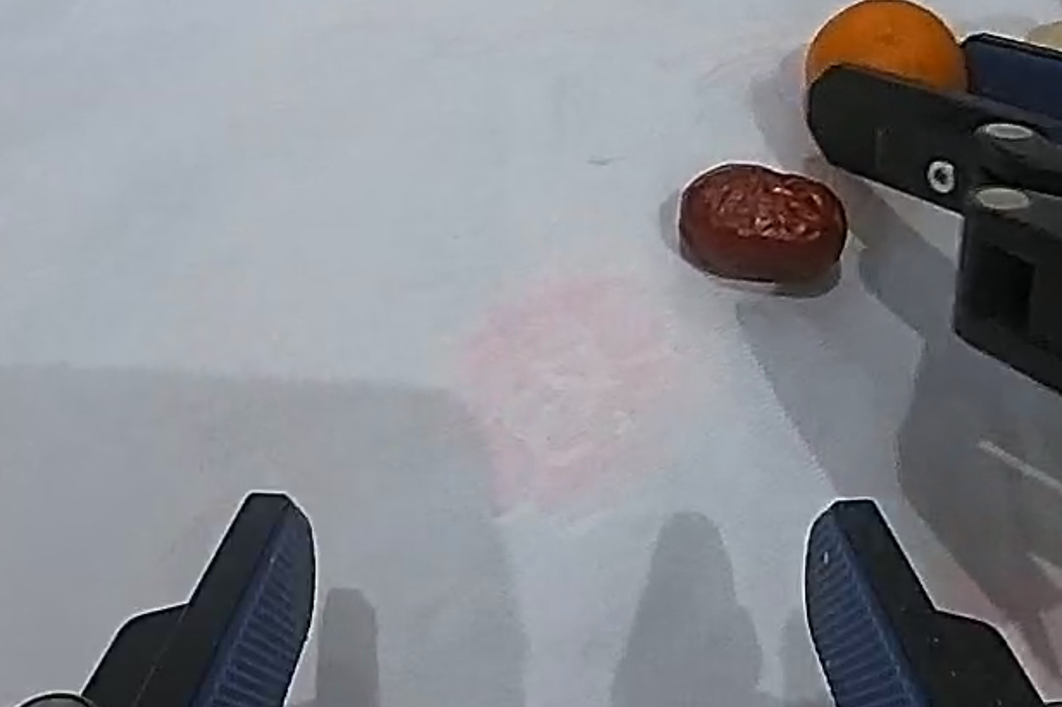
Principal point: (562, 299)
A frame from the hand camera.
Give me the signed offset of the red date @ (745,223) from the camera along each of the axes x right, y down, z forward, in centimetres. 3.2, -0.8, 17.6
